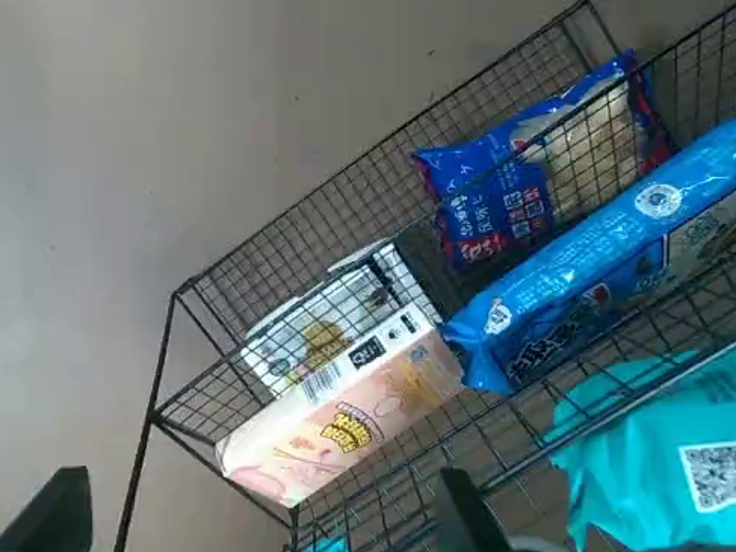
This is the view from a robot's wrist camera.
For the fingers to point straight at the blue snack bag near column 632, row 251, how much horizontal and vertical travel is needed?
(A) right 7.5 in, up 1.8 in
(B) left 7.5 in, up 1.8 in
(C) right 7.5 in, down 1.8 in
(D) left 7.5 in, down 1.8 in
A
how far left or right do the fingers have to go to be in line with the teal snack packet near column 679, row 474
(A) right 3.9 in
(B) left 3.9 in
A
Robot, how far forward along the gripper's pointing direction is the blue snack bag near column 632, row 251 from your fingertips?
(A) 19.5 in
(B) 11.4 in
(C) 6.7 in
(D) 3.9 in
C
